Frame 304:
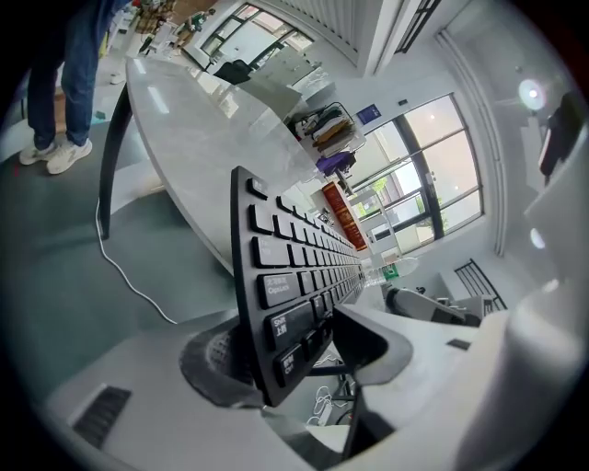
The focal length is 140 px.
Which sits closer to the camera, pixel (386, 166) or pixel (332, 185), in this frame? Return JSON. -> {"value": "pixel (332, 185)"}
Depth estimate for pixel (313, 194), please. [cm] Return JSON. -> {"value_cm": 36.5}
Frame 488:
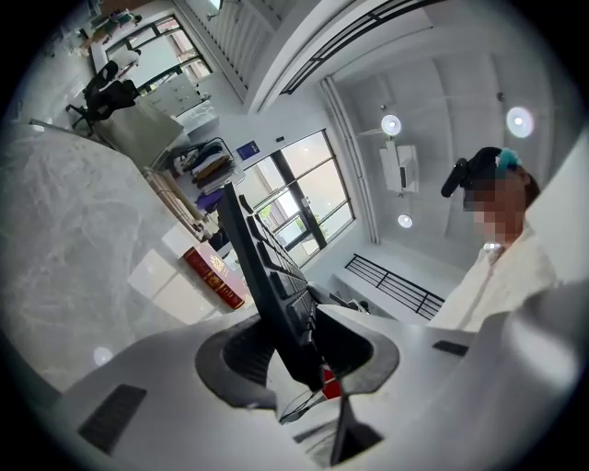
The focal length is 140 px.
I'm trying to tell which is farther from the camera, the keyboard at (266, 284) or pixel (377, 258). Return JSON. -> {"value": "pixel (377, 258)"}
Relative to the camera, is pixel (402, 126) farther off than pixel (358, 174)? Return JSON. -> {"value": false}
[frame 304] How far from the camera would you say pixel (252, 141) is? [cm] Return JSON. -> {"value_cm": 22.4}
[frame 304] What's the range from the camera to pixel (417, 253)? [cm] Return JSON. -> {"value_cm": 324.4}
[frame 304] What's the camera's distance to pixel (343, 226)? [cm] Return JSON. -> {"value_cm": 47.9}
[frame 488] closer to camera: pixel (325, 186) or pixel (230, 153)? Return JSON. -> {"value": "pixel (230, 153)"}
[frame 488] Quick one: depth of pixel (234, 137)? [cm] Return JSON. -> {"value_cm": 236.7}
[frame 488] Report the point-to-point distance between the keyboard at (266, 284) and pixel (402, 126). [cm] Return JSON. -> {"value_cm": 483.3}
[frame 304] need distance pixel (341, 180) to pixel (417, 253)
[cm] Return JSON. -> {"value_cm": 307.2}
